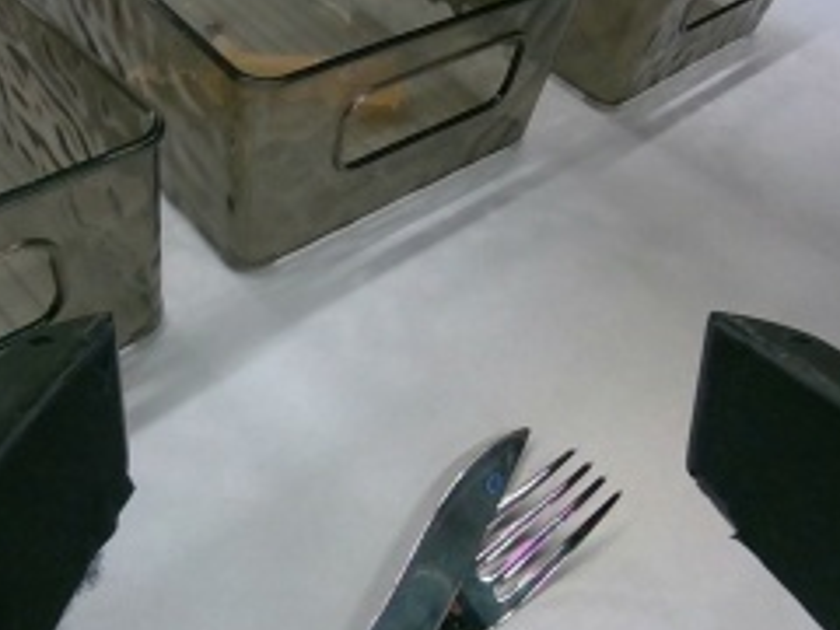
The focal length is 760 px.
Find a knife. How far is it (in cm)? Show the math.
Location: (404, 628)
Opposite edges: (407, 566), (456, 592)
Apparent span = sqrt((456 - 407)^2 + (592 - 566)^2) = 55 px
True span: about 1.4 cm
Depth = focal length * true span / apparent span = 760 * 1.4 / 55 = 19.3 cm
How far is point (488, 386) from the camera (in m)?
0.24
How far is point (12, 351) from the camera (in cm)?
8.6
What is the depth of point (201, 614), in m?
0.18
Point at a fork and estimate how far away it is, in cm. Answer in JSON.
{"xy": [516, 561], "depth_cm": 20.4}
